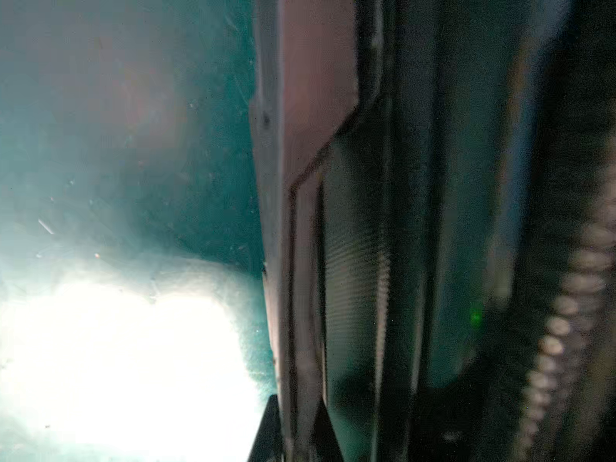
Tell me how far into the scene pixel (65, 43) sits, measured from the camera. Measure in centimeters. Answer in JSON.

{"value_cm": 7}

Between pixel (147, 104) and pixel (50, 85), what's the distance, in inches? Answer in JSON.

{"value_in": 1}

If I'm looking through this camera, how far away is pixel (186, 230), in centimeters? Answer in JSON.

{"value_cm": 10}

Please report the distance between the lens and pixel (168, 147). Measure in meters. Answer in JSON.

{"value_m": 0.09}

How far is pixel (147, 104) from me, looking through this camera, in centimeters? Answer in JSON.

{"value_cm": 9}

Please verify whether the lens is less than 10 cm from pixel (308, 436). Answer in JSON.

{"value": true}

